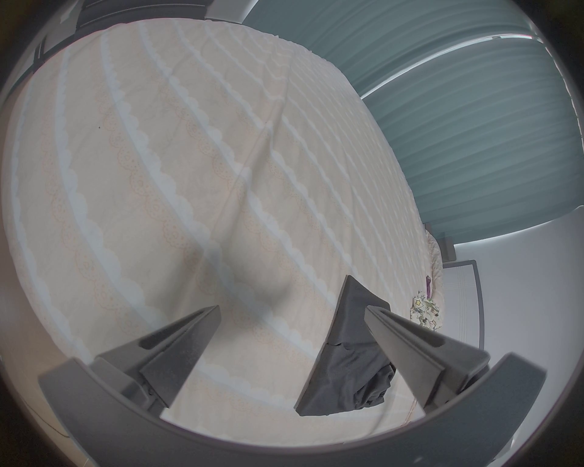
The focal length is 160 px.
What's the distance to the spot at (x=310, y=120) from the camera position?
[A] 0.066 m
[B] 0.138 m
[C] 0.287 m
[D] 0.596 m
[C] 0.287 m
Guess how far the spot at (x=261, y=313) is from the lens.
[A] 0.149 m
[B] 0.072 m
[A] 0.149 m
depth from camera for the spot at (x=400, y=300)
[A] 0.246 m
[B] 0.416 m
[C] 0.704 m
[B] 0.416 m
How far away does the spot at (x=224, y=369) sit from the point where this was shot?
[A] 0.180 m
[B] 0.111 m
[B] 0.111 m
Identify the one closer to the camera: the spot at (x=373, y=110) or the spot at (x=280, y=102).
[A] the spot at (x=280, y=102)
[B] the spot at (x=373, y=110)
[A] the spot at (x=280, y=102)
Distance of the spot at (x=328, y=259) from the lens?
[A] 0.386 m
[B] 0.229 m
[B] 0.229 m
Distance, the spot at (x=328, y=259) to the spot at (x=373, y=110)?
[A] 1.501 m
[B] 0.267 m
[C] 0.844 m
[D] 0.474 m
[A] 1.501 m
